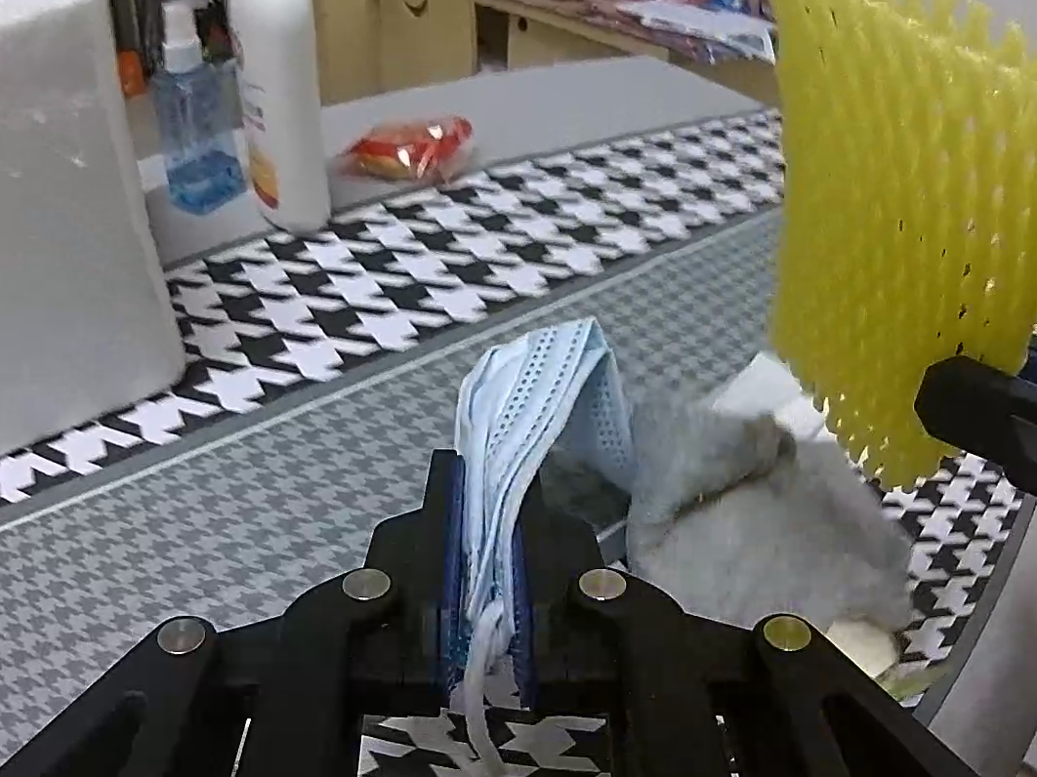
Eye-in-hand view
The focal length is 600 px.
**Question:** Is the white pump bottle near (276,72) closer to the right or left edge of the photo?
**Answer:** left

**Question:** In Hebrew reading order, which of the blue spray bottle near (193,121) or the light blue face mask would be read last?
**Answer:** the blue spray bottle

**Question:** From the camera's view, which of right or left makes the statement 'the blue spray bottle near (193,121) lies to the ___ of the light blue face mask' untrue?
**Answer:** right

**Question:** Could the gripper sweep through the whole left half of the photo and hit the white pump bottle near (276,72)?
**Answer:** yes

